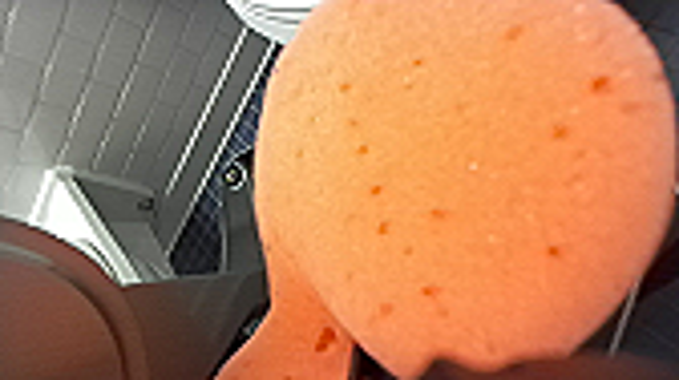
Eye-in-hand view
[request] Along the viewing direction, how far away is point (x=208, y=196)? Use a full sentence.
[reply] The z-distance from the camera to point (x=208, y=196) is 1.146 meters.
[request] Need the closer of point (x=187, y=74) and point (x=66, y=187) to the camera. Use a full sentence.
[reply] Of point (x=66, y=187) and point (x=187, y=74), the one nearer the lens is point (x=66, y=187).
[request] depth from camera for point (x=151, y=111)
Use a full sentence.
[reply] The depth of point (x=151, y=111) is 1.105 meters.
[request] Kindly provide the distance between point (x=248, y=95) and point (x=187, y=74). Use a full sentence.
[reply] Point (x=187, y=74) lies at a distance from point (x=248, y=95) of about 0.218 meters.
[request] Could you estimate how far point (x=143, y=163) is from the camera? Use a full sentence.
[reply] The distance between the lens and point (x=143, y=163) is 1.136 meters.
[request] Distance from camera to point (x=248, y=95): does it exceed 0.8 meters? (Y/N)
[reply] Y
